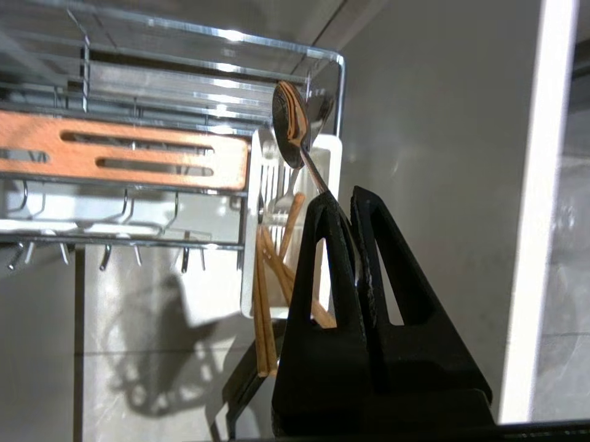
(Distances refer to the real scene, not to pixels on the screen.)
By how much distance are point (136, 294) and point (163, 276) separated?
6.7 cm

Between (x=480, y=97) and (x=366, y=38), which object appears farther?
(x=366, y=38)

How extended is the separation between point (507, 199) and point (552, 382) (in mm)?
1189

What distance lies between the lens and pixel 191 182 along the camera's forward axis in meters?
0.321

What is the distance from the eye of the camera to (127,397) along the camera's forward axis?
89.6 centimetres

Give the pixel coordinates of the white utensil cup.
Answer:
(270, 184)

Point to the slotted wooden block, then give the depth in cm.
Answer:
[86, 151], 30.6 cm

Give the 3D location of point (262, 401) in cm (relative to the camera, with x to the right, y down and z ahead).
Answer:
(-5.7, 31.7, 70.4)

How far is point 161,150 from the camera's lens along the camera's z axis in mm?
319

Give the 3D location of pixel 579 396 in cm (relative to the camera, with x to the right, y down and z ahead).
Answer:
(82.0, 50.6, 109.7)

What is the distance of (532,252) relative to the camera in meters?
0.165

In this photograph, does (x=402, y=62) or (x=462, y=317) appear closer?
(x=462, y=317)

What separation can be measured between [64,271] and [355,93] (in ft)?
2.005

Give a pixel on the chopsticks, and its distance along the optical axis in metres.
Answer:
(262, 307), 0.318 metres

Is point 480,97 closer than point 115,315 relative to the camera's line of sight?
Yes

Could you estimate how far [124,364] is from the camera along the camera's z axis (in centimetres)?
89.3

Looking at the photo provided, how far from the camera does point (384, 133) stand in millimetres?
309

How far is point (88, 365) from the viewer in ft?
2.879

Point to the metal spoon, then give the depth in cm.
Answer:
(290, 132), 22.0 cm

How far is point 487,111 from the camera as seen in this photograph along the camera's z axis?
0.612ft

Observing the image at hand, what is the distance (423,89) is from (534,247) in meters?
0.128
